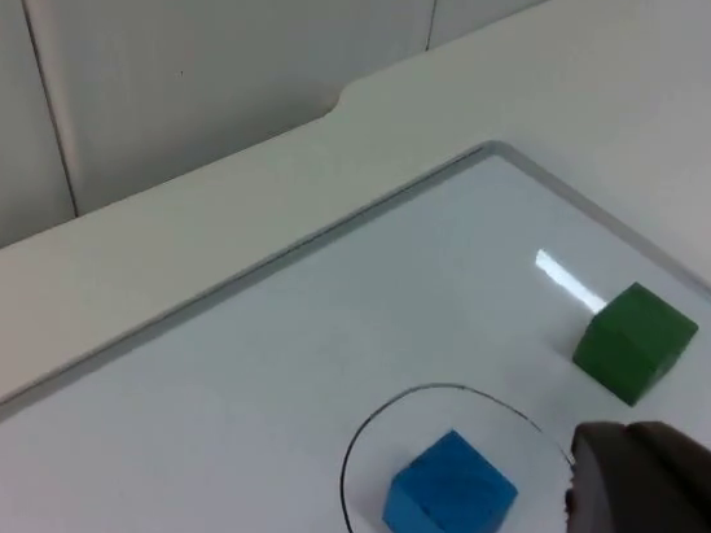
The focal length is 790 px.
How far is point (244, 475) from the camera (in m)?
0.483
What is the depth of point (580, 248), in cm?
63.5
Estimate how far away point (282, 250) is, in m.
0.618
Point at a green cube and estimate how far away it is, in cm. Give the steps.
Pixel: (632, 341)
Endpoints: (601, 384), (663, 301)
Size in pixels = √((663 − 601)² + (384 − 301)²) = 104 px
Actual size ≈ 6.8 cm
Depth = focal length × actual size ÷ size in pixels = 790 × 6.8 ÷ 104 = 51.7 cm
